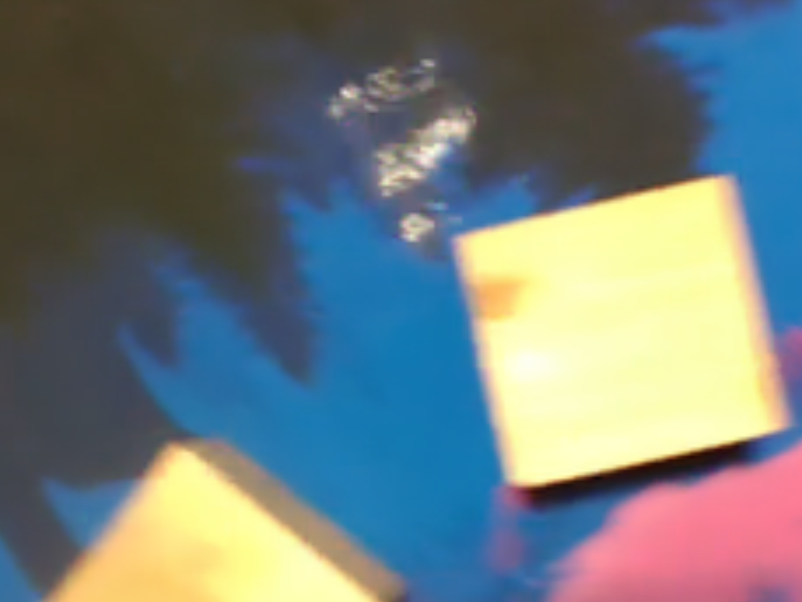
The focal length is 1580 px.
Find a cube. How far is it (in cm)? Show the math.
Location: (628, 369)
Endpoints: (480, 366), (760, 302)
Size in pixels = √((760 − 480)² + (366 − 302)²) = 287 px
Actual size ≈ 5.3 cm
Distance = focal length × actual size ÷ size in pixels = 1580 × 5.3 ÷ 287 = 29.2 cm
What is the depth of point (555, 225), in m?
0.30
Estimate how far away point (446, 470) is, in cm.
34.7
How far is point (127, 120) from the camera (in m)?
0.35
